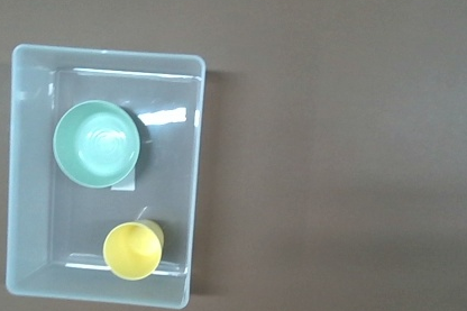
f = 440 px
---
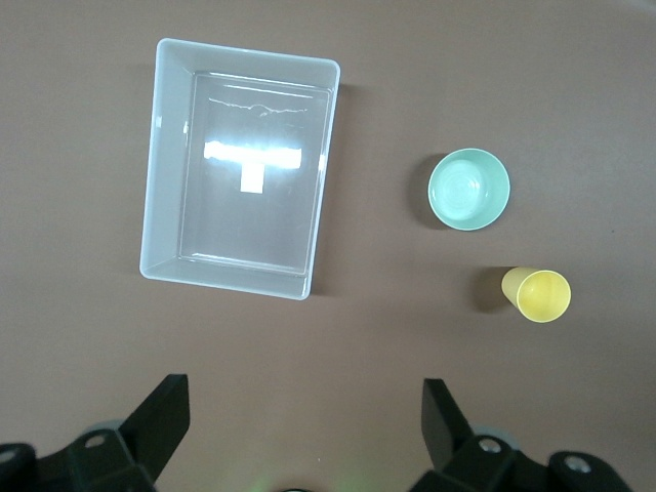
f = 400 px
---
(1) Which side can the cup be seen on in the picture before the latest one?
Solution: left
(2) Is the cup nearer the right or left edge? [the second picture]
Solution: right
